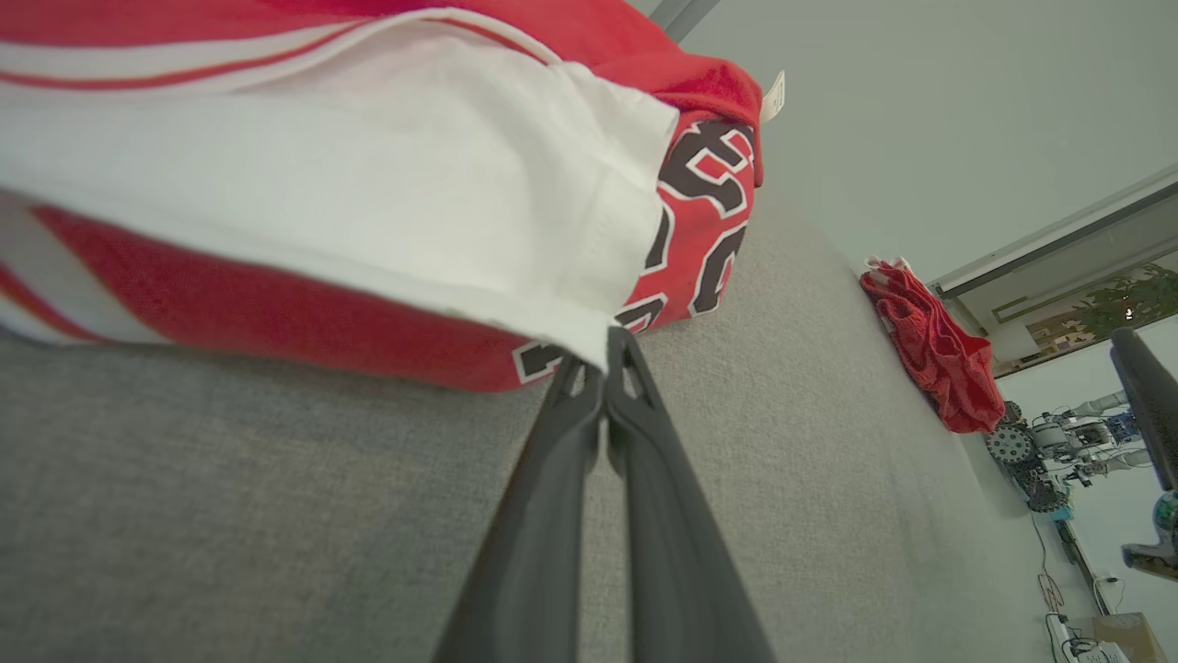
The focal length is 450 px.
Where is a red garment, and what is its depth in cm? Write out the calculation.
Position in the image: (946, 355)
Edge pixels: (882, 262), (996, 424)
Span in the image = √((996 - 882)² + (424 - 262)²) = 198 px
Actual span ≈ 18.8 cm
Distance from the camera = focal length · actual span / span in the image = 450 · 18.8 / 198 = 42.7 cm
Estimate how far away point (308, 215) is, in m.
0.083
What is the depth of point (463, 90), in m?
0.110
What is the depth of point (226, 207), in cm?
7.7
